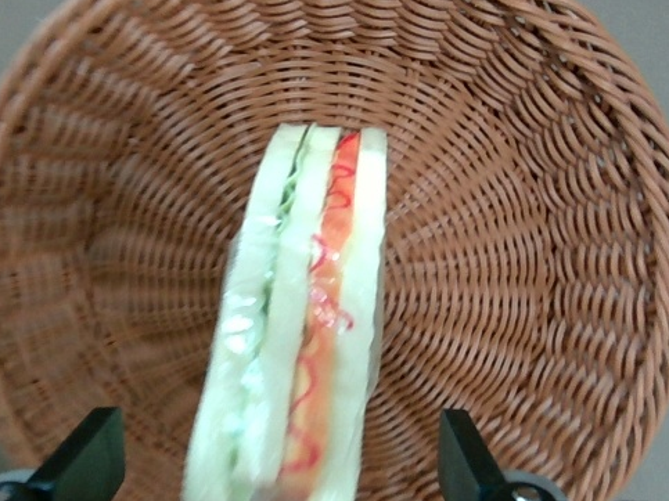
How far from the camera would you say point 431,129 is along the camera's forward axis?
239 mm

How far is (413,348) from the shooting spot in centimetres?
25.9

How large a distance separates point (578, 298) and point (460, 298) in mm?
52

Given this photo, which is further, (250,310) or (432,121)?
(432,121)

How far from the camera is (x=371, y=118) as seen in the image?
237mm

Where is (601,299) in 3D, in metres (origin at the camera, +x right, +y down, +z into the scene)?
(0.115, 0.021, 0.233)

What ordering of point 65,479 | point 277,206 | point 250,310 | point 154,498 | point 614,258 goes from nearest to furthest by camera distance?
point 65,479 < point 250,310 < point 277,206 < point 614,258 < point 154,498

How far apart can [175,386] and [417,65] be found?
189 millimetres

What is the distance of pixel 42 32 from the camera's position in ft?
0.630

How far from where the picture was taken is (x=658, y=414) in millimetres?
217

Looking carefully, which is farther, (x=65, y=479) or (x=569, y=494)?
(x=569, y=494)

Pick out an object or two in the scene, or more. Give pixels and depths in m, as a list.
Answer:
- round brown basket (545, 181): 0.242 m

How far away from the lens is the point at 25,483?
0.114 meters

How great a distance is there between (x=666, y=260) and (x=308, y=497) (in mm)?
159

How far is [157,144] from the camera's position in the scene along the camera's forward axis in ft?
0.789

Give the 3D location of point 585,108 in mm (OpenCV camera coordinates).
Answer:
(96, -55, 207)

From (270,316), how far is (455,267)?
11.0 centimetres

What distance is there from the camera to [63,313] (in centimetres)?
24.4
